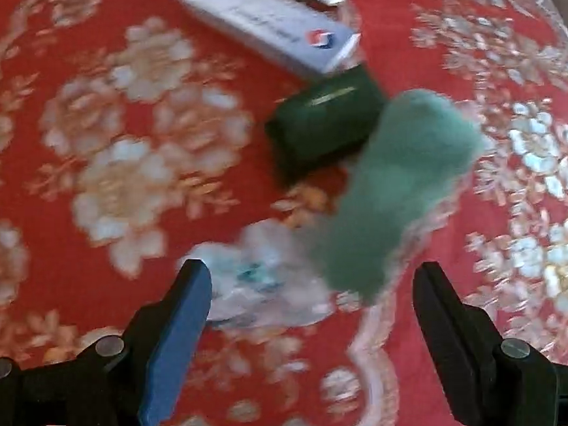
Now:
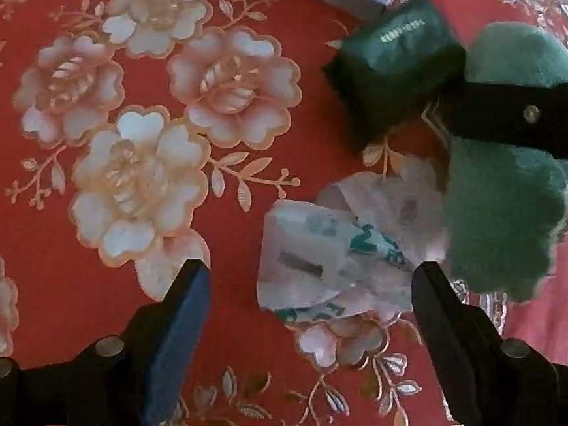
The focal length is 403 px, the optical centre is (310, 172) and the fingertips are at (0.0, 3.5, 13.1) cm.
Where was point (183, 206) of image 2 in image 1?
[151, 211]
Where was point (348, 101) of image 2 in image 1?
[283, 147]
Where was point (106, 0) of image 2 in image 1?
[117, 52]
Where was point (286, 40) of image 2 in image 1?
[245, 95]
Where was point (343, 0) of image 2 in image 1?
[293, 66]
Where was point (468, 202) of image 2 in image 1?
[343, 227]
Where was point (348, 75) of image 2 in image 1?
[282, 128]
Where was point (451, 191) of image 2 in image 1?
[336, 219]
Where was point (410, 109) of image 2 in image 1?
[333, 156]
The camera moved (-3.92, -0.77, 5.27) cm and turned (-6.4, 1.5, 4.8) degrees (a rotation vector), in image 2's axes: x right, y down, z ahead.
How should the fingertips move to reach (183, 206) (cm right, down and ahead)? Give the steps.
Match in image 1: (151, 211)
Lens distortion: too large to triangulate
Estimated depth ~ 14.0 cm
Right of the camera ~ -4.6 cm
Down from the camera ~ 1.2 cm
From the fingertips = (right, down, depth) - fingertips = (-4.6, 1.2, 14.0) - (0.0, 3.5, 13.1) = (-4.6, -2.3, 0.9) cm
Between the fingers? no
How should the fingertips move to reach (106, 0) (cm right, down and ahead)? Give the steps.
Match in image 1: (117, 52)
Lens distortion: noticeable, but triangulation still works here
Without the rotation = (117, 52) rotated by (6.4, -1.5, -4.8) degrees = (84, 17)
Disparity in x = 84 - 106 = -22 px
Pixels from centre = 84 - 310 = -226 px
Depth = (focal length * move right - pixels from centre * move ahead) / disparity = (403 * (-3.92) - (-226) * 5.27) / (-22) = (-1579.76 - (-1191.02)) / (-22) = -388.74 / (-22) = 17.7 cm
Right of the camera ~ -10.7 cm
Down from the camera ~ -9.0 cm
From the fingertips = (right, down, depth) - fingertips = (-10.7, -9.0, 17.7) - (0.0, 3.5, 13.1) = (-10.7, -12.5, 4.6) cm
Between the fingers? no
